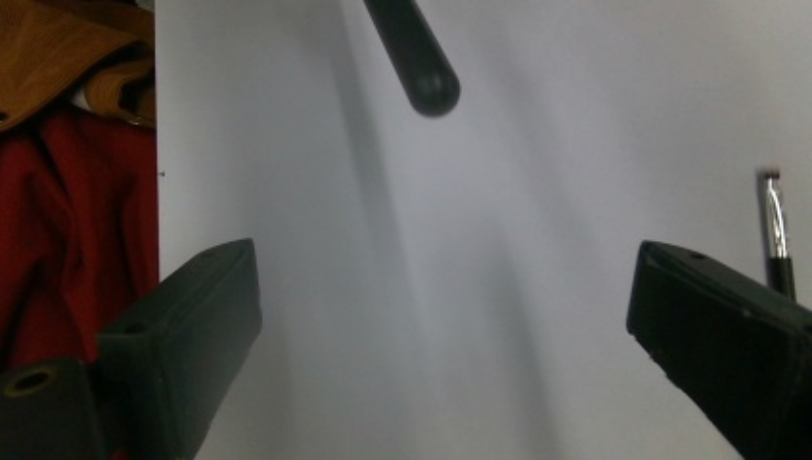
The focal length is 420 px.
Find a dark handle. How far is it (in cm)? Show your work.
Pixel: (428, 75)
Opposite edges: (393, 63), (436, 41)
Apparent size = √((436 − 393)² + (63 − 41)²) = 48 px
Real size ≈ 1.1 cm
Distance = focal length × real size ÷ apparent size = 420 × 1.1 ÷ 48 = 9.6 cm
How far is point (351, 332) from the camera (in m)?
0.162
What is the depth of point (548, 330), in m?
0.158
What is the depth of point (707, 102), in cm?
17.1
